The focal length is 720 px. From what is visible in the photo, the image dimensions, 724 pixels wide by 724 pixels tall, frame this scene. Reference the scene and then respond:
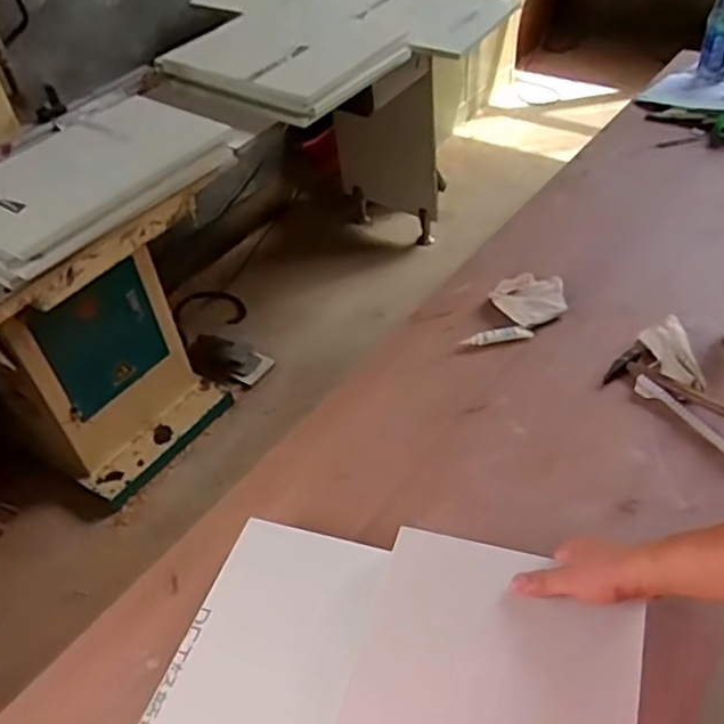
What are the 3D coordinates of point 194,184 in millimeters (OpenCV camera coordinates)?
(-352, -374, 1581)

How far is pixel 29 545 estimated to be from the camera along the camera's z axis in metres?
1.80

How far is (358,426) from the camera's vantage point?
0.97m

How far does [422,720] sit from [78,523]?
1.40m

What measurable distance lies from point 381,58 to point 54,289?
3.179 ft

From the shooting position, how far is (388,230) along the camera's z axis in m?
2.87

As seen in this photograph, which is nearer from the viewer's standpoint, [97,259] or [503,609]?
[503,609]

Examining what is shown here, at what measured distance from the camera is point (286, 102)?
170.7 centimetres

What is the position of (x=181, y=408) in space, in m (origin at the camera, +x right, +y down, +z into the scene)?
(-0.520, 0.137, 2.120)

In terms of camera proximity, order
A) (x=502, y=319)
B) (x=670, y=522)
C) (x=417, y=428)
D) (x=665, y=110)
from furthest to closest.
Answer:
(x=665, y=110)
(x=502, y=319)
(x=417, y=428)
(x=670, y=522)

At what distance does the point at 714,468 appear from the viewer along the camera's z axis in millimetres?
891

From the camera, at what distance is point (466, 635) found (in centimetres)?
73.2

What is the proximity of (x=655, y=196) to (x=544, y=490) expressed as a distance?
2.369 ft

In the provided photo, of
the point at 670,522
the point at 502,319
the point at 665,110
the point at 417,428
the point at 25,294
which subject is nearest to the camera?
the point at 670,522

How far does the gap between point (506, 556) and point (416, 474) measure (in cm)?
22.2

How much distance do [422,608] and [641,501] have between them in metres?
0.32

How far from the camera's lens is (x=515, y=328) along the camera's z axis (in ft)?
3.62

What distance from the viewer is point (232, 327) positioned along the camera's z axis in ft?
7.41

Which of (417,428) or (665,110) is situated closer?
(417,428)

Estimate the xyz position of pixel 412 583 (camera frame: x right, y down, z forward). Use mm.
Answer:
(54, 236, 755)

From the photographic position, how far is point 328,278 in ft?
7.96

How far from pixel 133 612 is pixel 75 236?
79.6 cm

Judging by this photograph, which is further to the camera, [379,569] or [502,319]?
[502,319]
